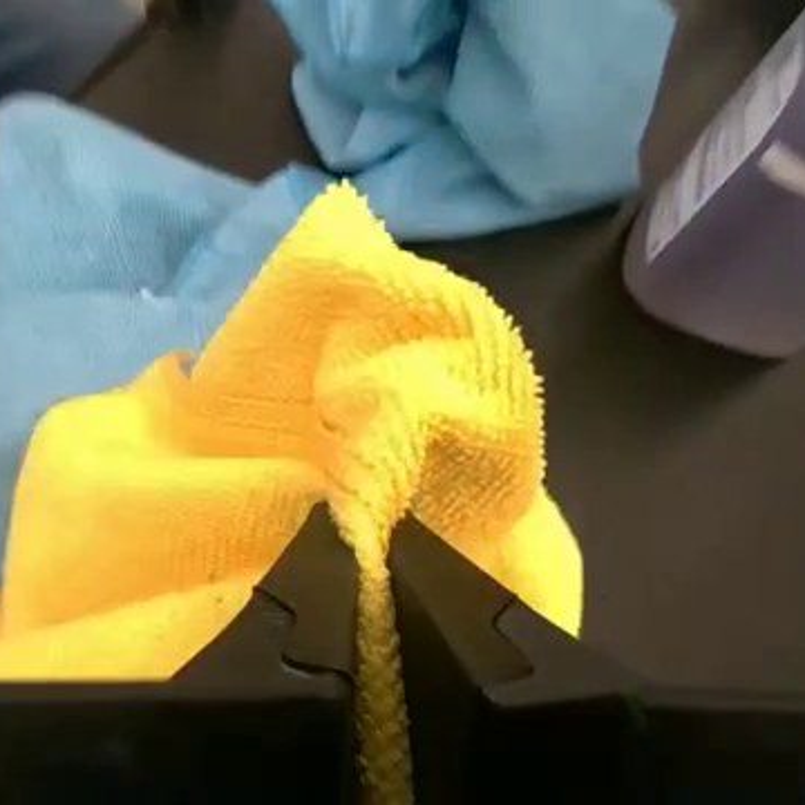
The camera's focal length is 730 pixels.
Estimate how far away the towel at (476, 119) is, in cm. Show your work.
Real size ≈ 15.7 cm
Endpoints: (305, 119), (645, 119)
Size in the image = 645 − 305 = 340 px
Depth = focal length × real size ÷ size in the image = 730 × 15.7 ÷ 340 = 33.7 cm
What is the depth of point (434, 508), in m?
0.111
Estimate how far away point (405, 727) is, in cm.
8.3
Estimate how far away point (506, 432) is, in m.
0.111
